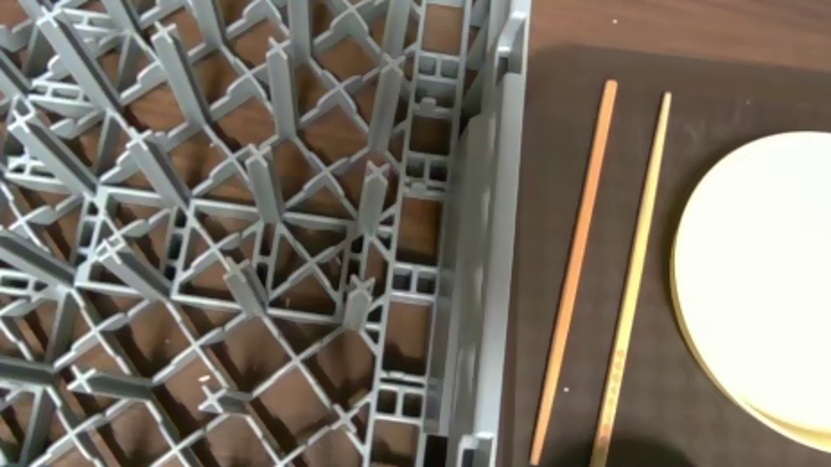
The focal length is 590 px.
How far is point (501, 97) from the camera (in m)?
0.258
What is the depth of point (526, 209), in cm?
34.5
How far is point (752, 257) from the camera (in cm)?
34.1
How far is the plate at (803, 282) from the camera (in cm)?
34.7
